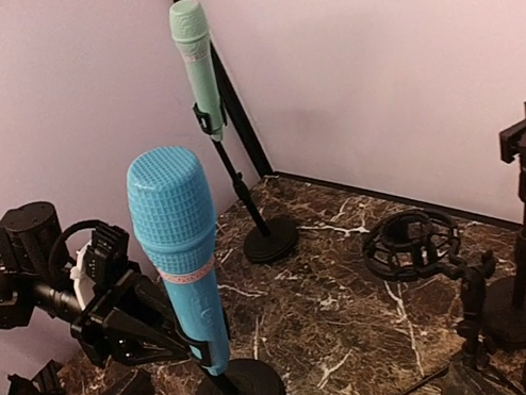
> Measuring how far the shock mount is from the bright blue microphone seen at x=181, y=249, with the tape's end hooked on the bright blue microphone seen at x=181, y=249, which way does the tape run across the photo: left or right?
Right.
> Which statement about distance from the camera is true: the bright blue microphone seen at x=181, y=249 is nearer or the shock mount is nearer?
The bright blue microphone is nearer.
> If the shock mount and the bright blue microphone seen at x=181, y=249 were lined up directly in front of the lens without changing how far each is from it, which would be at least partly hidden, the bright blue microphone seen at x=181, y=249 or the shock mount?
The shock mount.
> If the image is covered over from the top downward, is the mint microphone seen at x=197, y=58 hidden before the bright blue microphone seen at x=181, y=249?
Yes.
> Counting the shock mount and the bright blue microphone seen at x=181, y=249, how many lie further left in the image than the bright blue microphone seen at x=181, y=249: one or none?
None.
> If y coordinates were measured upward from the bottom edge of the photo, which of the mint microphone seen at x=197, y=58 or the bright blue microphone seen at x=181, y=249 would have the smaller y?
The bright blue microphone.
